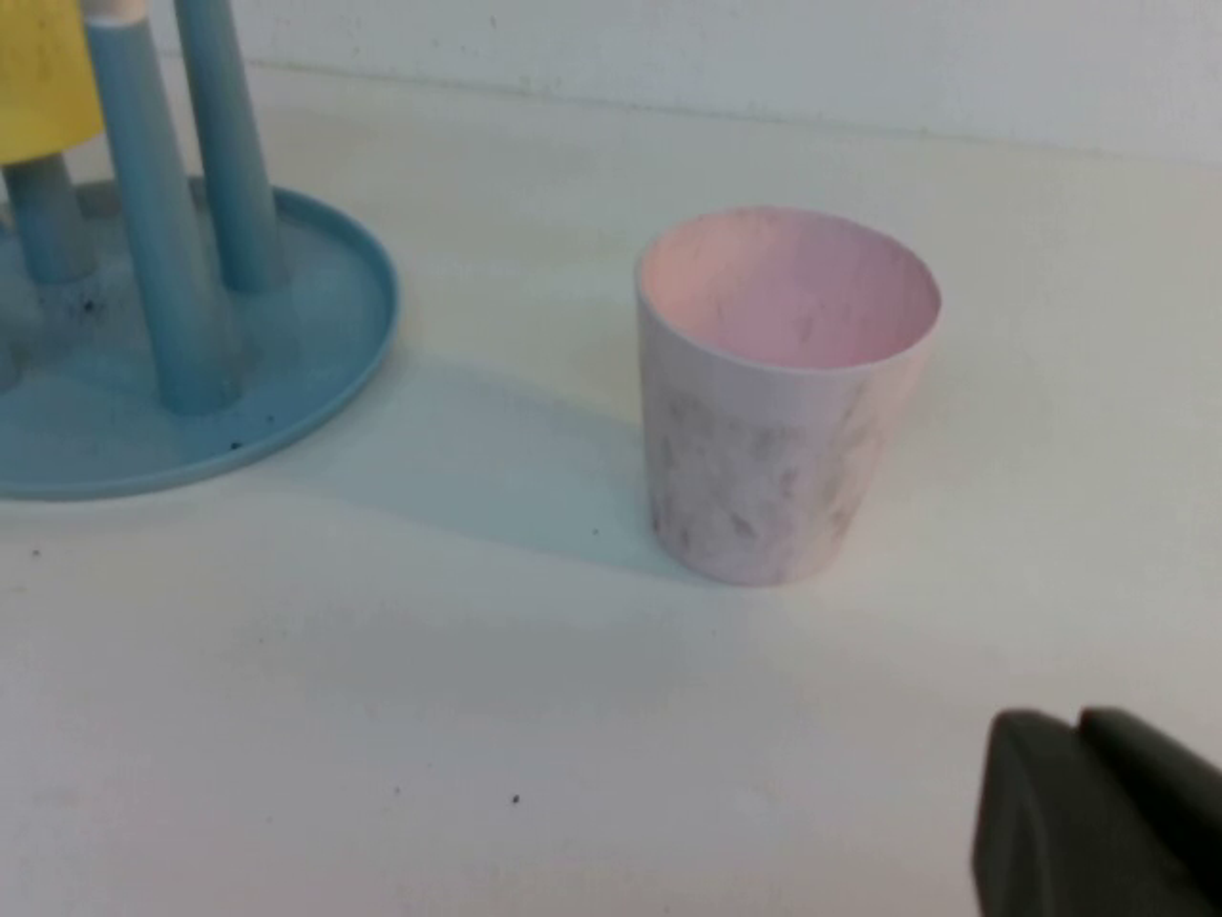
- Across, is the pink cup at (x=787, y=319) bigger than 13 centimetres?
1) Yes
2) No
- 2
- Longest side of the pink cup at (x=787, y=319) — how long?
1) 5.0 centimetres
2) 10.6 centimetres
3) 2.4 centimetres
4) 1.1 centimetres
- 2
